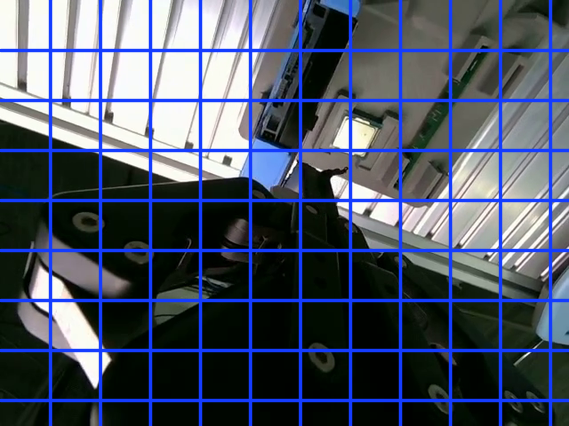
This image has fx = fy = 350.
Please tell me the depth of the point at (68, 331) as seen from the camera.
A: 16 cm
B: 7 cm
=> B
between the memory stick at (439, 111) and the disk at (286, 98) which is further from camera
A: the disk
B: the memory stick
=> B
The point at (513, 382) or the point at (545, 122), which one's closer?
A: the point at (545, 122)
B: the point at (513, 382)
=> B
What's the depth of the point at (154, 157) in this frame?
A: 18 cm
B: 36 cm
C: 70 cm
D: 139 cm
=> B
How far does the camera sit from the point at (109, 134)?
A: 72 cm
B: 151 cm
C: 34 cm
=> C
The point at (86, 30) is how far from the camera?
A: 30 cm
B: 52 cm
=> A
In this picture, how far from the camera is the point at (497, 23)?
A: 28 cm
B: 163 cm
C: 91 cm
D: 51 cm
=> A
